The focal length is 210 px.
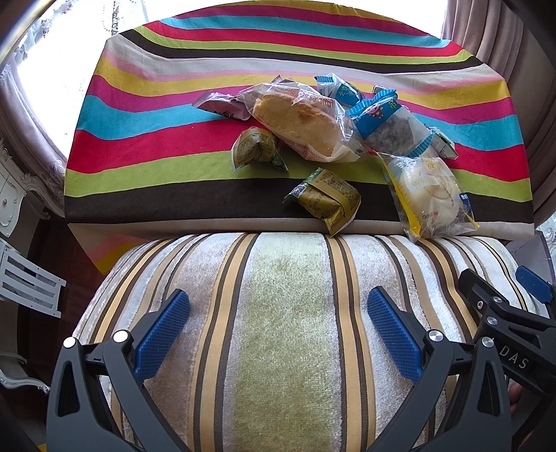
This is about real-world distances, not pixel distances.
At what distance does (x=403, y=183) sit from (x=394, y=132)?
0.203 feet

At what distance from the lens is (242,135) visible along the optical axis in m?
0.195

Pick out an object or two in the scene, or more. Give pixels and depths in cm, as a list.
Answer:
- rainbow-striped cloth (146,139): 25.2 cm
- bagged bread roll (299,125): 18.5 cm
- striped plush cushion (281,313): 10.7 cm

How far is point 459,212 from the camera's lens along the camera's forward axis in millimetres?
154

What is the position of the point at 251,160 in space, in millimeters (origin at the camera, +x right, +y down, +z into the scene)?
(-27, -66, 193)

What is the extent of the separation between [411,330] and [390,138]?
0.186 metres

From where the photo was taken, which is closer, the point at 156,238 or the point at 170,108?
the point at 156,238

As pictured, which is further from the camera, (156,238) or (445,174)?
(156,238)

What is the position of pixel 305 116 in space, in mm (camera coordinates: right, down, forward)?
(24, -106, 179)

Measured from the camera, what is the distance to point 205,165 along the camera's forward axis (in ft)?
0.722

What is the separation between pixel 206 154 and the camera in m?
0.228

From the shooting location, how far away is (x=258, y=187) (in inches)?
8.01

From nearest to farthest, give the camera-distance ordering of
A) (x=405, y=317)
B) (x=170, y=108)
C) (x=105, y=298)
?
(x=405, y=317)
(x=105, y=298)
(x=170, y=108)

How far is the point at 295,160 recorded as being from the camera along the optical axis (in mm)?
218

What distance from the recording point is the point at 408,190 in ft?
0.523

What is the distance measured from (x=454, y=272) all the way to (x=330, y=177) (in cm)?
13.3

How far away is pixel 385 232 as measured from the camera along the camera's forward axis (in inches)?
7.23

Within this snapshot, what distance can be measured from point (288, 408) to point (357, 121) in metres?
0.241
